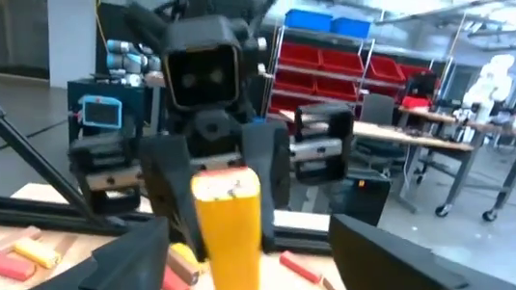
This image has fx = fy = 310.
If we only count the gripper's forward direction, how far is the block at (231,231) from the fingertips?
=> 0.8 cm
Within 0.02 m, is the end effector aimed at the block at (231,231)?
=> yes
